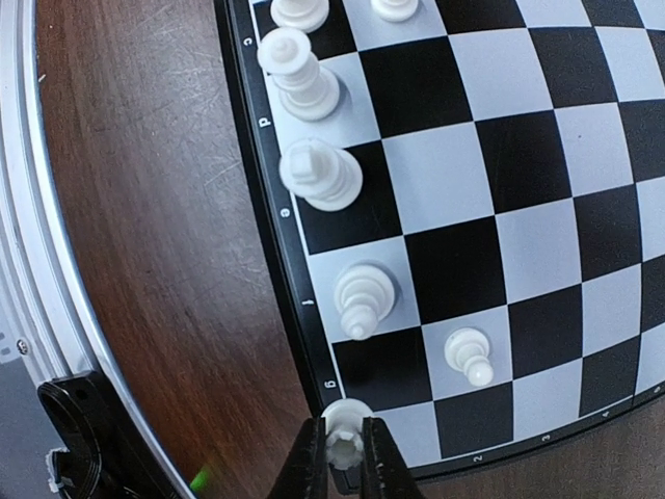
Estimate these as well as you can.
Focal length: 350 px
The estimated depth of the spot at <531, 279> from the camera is 110 mm.
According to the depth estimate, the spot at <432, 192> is 109 mm from the camera.
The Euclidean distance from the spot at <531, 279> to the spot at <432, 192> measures 47 mm.
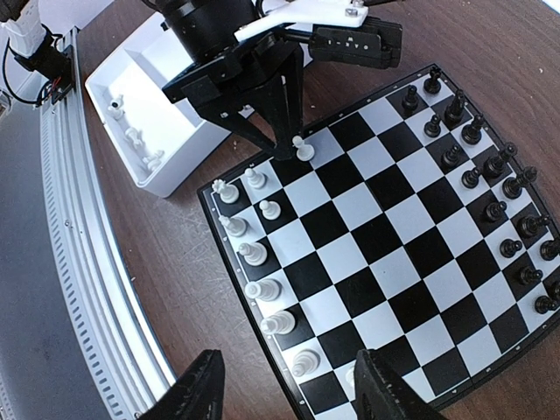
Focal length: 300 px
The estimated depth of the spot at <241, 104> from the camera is 186 mm.
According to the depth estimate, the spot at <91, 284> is 309 mm from the camera.
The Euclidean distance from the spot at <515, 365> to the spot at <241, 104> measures 311 mm.
